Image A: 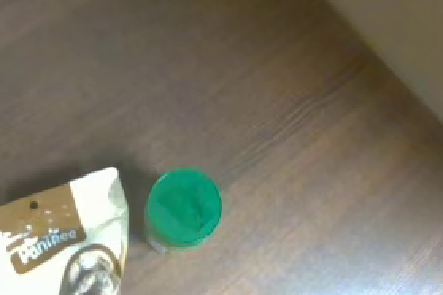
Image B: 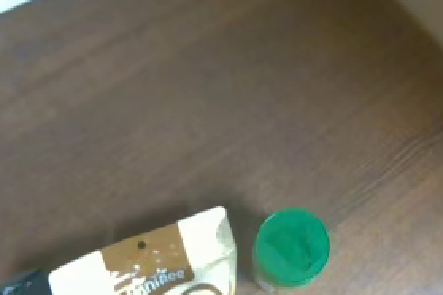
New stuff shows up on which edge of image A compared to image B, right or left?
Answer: right
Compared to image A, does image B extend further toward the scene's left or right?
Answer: left
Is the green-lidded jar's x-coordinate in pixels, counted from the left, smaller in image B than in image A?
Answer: no
